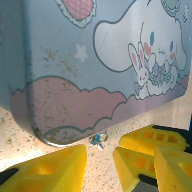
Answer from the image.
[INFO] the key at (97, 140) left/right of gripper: Left.
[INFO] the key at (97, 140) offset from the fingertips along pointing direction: 6.9 cm.
